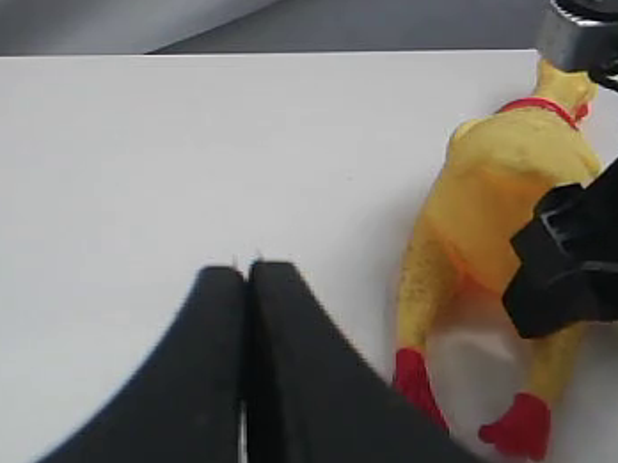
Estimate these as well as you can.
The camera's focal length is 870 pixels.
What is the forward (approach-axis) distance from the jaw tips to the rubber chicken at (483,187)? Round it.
0.24m
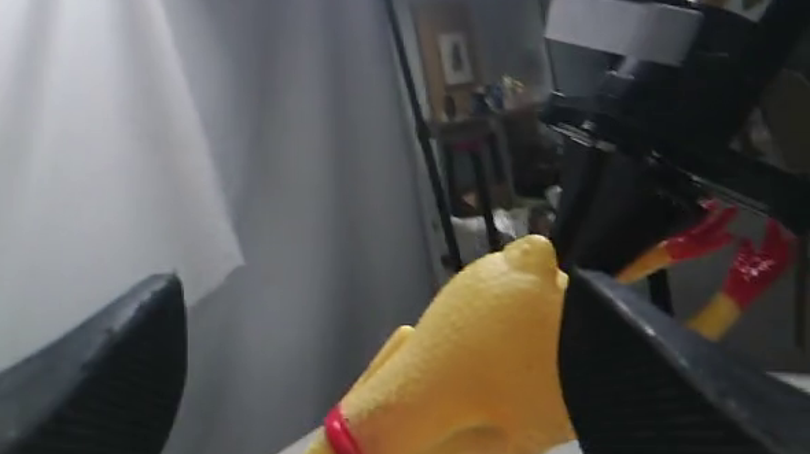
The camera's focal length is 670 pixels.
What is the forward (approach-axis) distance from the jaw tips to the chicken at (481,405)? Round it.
0.11m
